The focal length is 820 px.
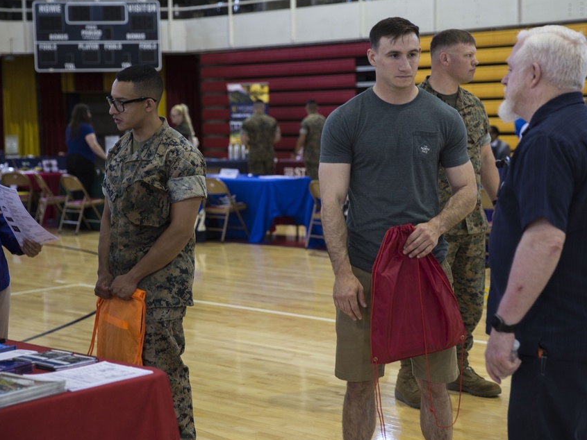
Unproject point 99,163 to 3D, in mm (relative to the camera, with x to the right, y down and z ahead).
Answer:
(-2715, -793, 11426)

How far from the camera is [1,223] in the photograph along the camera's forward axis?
3.24 meters

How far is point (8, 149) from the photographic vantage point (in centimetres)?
1810

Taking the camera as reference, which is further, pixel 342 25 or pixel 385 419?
pixel 342 25

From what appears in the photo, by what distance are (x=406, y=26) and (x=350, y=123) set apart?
1.26 ft

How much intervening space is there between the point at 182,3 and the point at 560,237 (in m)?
15.9

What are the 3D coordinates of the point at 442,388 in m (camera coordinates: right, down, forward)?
(0.53, 0.60, 2.90)

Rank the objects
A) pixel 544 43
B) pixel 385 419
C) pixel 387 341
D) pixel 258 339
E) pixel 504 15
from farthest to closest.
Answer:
pixel 504 15
pixel 258 339
pixel 385 419
pixel 387 341
pixel 544 43

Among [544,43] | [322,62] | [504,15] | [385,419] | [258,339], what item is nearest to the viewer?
[544,43]

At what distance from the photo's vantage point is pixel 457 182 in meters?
2.89

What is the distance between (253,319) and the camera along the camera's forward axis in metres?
6.03

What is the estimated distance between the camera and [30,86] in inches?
714

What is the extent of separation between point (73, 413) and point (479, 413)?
246cm

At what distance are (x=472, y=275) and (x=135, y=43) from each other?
12072 millimetres

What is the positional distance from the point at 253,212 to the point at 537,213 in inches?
333

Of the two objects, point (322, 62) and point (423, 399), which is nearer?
point (423, 399)

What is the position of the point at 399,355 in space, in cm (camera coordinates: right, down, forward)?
(35, 45, 270)

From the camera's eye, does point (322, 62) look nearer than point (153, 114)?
No

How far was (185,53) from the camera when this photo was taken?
55.0ft

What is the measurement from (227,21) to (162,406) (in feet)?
46.5

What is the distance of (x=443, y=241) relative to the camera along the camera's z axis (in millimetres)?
2936

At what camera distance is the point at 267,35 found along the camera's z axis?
15014mm

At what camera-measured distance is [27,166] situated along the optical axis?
538 inches
